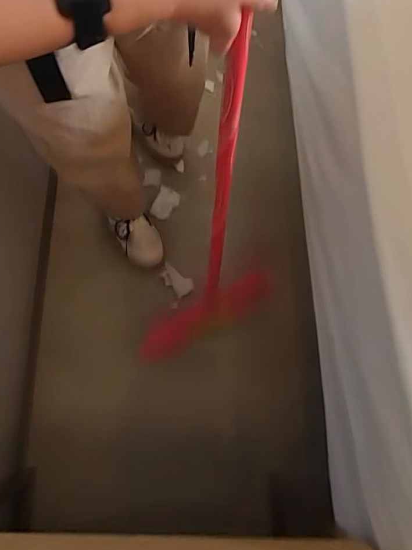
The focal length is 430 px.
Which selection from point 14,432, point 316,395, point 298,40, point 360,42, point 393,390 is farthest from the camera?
point 316,395

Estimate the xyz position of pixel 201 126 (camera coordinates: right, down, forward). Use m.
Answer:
(-0.012, -0.415, 1.161)

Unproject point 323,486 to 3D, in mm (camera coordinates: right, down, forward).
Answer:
(248, 442, 1005)

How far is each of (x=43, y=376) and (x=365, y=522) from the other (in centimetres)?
72.5

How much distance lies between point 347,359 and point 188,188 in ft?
2.143

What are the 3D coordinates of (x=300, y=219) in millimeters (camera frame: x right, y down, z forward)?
(231, -141, 1068)

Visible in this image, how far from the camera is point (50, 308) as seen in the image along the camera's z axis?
3.493 feet

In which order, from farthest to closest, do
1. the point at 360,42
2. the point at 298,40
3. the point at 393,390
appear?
the point at 298,40, the point at 360,42, the point at 393,390

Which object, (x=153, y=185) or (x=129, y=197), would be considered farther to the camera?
(x=153, y=185)

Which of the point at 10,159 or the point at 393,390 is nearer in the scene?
the point at 393,390

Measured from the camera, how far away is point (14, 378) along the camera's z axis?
90.7cm

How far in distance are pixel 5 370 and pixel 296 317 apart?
0.670m

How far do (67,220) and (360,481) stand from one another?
2.826 ft

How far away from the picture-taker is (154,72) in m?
0.659

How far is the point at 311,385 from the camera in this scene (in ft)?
3.506

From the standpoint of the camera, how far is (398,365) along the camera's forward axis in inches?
20.76

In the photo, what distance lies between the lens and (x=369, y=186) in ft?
1.863

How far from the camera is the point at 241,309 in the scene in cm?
95.6

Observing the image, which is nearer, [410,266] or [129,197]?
[410,266]

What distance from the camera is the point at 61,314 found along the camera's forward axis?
108.0 cm

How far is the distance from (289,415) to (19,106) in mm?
885

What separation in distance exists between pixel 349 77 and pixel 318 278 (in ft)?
1.075

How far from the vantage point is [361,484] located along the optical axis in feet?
2.004
